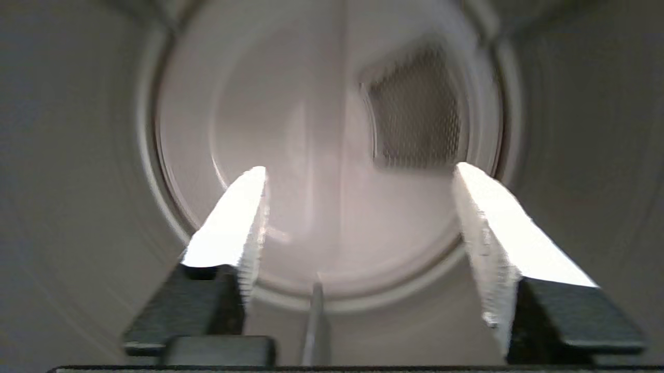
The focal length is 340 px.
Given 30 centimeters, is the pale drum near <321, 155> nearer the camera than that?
nope
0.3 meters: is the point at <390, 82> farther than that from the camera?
yep
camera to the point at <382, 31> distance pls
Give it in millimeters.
roughly 579 millimeters
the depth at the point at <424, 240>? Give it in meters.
roughly 0.611 meters
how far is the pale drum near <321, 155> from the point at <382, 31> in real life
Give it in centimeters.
roughly 23.7 centimeters
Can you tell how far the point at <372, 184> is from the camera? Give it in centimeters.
roughly 61.7 centimeters
